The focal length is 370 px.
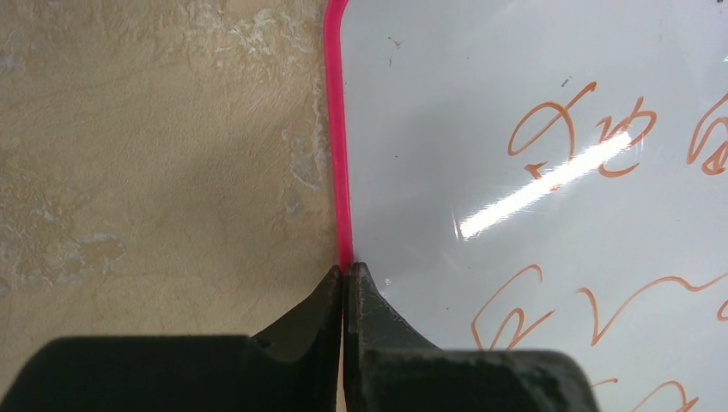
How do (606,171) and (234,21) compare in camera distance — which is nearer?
(234,21)

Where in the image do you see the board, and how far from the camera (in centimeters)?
(481,103), 13.6 centimeters

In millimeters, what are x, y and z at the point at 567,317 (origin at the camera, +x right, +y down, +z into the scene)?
(90, 49, 167)

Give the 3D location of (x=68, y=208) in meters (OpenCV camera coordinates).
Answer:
(-0.116, 0.000, 0.140)

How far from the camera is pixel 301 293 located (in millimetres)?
157

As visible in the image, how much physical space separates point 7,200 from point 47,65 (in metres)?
0.054

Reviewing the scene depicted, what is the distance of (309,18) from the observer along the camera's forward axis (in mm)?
127

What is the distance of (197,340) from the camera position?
0.112ft

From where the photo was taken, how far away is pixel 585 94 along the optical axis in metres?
0.138

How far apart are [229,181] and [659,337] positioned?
0.207 metres

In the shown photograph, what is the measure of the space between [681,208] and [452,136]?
0.345 ft

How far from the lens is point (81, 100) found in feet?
0.425

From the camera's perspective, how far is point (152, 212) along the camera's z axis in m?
0.142

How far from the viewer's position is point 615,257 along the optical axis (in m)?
0.159

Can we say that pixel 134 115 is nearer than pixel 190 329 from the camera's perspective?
Yes

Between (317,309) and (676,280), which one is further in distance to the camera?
(676,280)

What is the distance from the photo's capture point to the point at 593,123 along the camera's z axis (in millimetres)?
141
